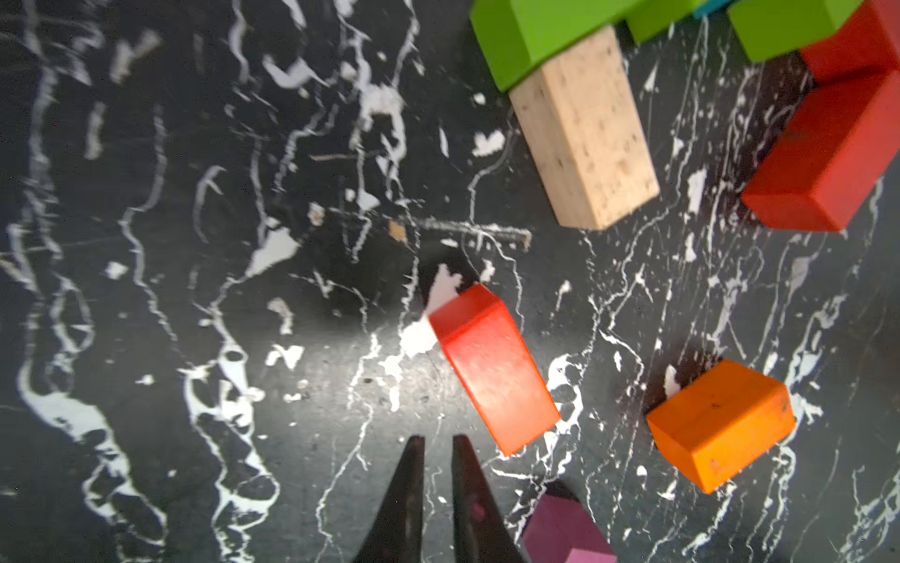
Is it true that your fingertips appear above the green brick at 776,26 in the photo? No.
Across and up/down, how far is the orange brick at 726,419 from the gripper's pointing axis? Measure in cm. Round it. Aligning the claw with the orange brick at 726,419 in the gripper's frame takes 14 centimeters right and 4 centimeters down.
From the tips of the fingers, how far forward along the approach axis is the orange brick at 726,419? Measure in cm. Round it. About 5 centimeters.
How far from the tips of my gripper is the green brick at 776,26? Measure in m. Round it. The fingertips are 0.21 meters from the green brick at 776,26.
